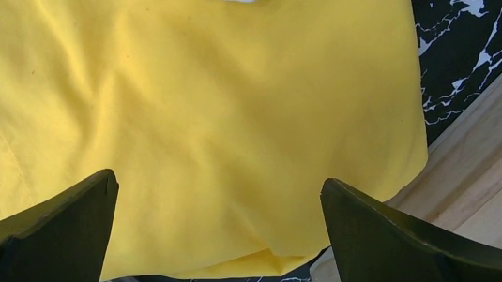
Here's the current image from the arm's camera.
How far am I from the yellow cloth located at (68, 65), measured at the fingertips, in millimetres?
Estimated at 117mm.
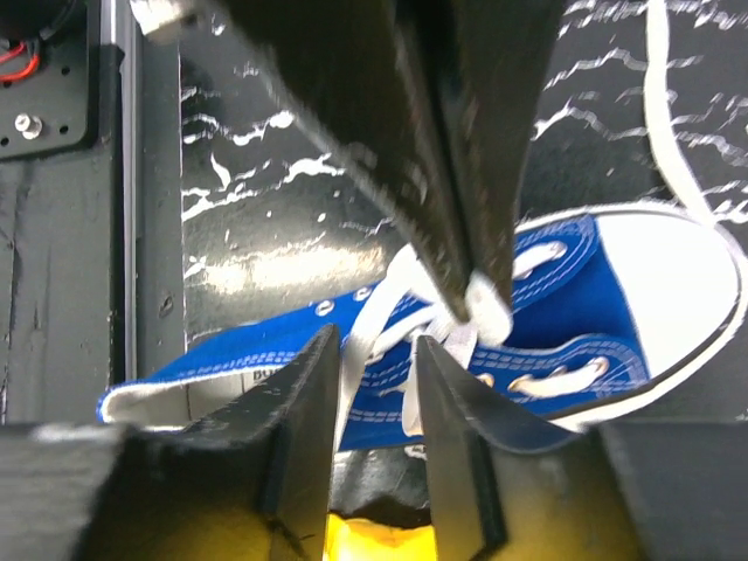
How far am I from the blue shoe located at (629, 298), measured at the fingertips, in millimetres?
Estimated at 103mm.
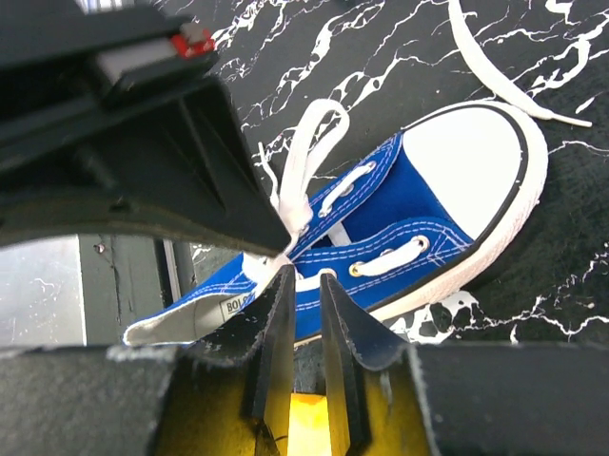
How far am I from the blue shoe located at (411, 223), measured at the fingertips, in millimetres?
Estimated at 64mm.
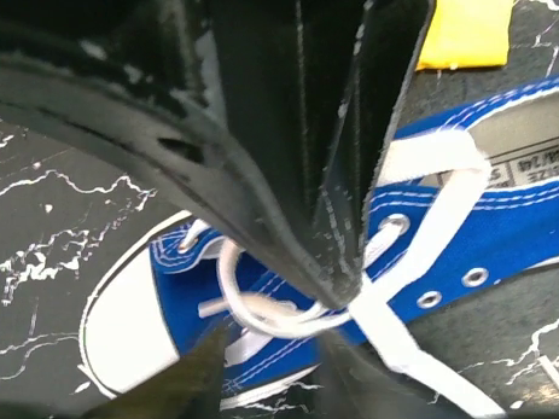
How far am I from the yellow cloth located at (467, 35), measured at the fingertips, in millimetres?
Estimated at 148mm.
